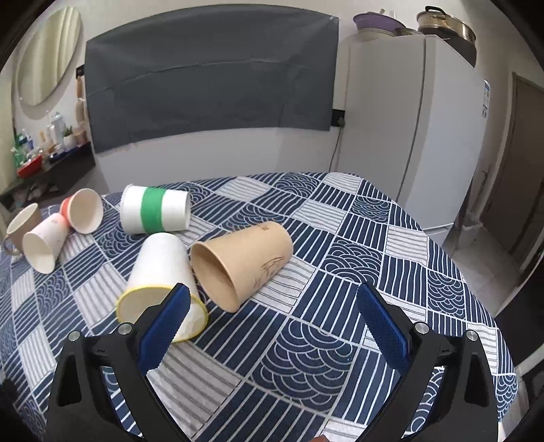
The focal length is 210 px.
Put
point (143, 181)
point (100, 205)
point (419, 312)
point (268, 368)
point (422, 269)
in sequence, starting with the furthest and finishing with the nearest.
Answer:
point (143, 181), point (100, 205), point (422, 269), point (419, 312), point (268, 368)

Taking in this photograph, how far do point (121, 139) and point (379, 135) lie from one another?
1.10 meters

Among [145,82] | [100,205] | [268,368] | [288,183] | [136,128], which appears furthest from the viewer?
[136,128]

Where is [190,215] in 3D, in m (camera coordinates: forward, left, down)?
(0.309, 0.125, -0.017)

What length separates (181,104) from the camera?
2.294 ft

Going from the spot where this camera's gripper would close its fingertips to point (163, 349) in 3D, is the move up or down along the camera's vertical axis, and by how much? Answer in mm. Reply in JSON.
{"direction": "down", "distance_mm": 19}

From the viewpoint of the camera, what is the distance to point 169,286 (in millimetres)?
126

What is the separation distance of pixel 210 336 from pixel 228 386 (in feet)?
0.17

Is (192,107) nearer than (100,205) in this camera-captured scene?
No

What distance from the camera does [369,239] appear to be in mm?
286

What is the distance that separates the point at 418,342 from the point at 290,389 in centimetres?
11.9

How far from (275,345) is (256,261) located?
78mm

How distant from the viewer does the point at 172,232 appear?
0.904 ft

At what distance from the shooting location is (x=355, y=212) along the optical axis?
1.120ft

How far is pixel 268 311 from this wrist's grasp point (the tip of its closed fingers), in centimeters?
7.6

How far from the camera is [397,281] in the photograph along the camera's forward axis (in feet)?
0.72

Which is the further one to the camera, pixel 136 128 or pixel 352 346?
pixel 136 128

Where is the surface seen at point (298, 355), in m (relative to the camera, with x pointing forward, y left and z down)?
(0.155, -0.023, 0.111)

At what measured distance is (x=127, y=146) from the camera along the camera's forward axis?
74.0 cm

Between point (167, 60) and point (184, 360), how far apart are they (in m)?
0.96

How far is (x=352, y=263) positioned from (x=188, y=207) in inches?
9.11

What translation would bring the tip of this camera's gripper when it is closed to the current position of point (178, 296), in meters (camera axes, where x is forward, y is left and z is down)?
(-0.031, 0.050, 0.000)

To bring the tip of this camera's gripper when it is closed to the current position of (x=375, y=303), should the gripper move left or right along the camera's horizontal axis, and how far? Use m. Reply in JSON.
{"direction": "right", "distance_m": 0.051}

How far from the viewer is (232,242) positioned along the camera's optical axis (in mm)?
172

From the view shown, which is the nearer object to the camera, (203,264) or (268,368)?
(268,368)

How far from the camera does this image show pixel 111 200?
1.124 feet

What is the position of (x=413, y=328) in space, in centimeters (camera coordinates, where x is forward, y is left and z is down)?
(6.4, -5.9, 4.2)
